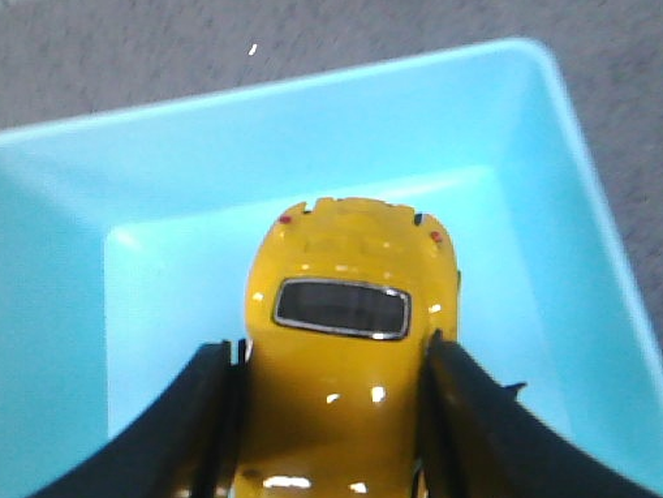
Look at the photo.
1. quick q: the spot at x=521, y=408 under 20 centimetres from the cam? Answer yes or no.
yes
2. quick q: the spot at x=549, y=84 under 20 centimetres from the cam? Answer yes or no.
no
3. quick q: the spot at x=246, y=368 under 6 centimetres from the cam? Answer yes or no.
no
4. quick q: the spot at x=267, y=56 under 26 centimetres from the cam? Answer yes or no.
no
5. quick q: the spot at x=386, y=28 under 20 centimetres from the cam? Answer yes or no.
no
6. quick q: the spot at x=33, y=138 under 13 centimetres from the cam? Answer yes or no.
no
